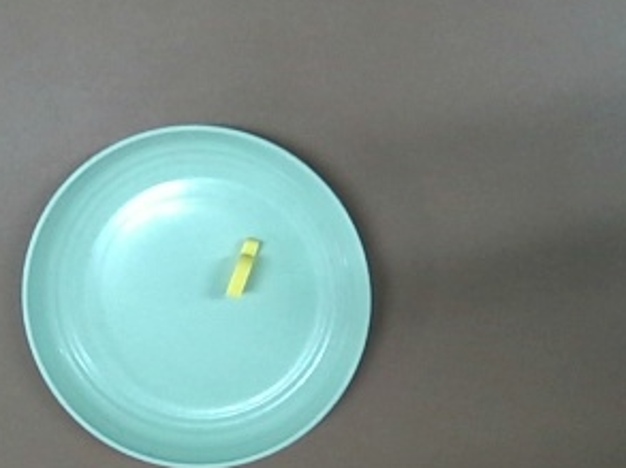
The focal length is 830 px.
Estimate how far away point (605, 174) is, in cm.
47.9
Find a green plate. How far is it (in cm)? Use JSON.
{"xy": [182, 372], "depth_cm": 49.7}
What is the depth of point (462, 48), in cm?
47.6
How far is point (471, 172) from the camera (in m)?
0.48
